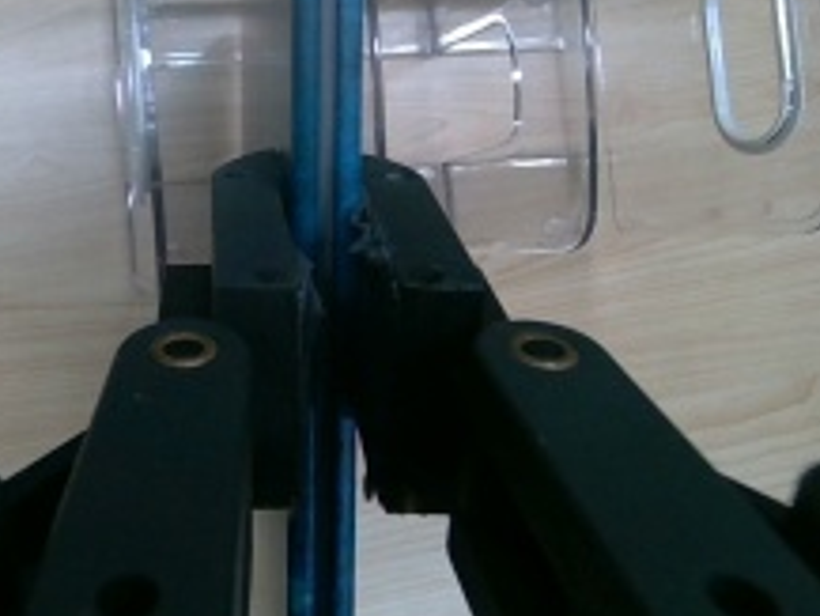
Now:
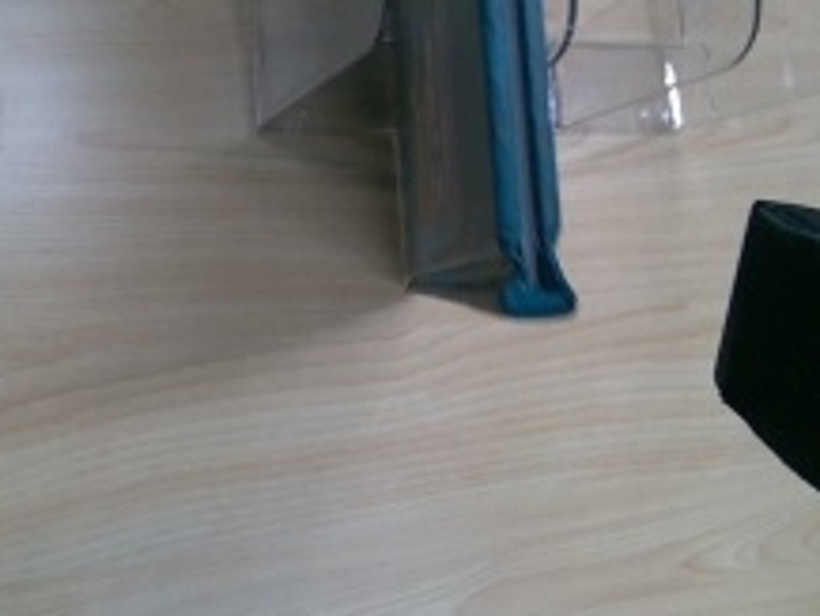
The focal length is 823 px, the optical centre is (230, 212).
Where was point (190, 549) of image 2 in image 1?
out of view
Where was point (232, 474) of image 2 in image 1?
hidden
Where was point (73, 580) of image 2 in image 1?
out of view
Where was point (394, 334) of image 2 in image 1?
hidden
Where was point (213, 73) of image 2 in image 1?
[96, 228]
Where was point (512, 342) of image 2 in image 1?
hidden
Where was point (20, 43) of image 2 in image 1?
out of view
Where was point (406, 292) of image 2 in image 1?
hidden
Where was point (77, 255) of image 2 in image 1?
out of view
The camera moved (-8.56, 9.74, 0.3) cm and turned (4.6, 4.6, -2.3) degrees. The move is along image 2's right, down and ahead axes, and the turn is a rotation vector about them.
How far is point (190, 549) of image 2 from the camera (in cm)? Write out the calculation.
Match in image 1: out of view, so can't triangulate
Depth by eye ~ 34.7 cm
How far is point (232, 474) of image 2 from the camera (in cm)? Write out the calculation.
Match in image 1: hidden, so can't triangulate
Depth by eye ~ 35.5 cm
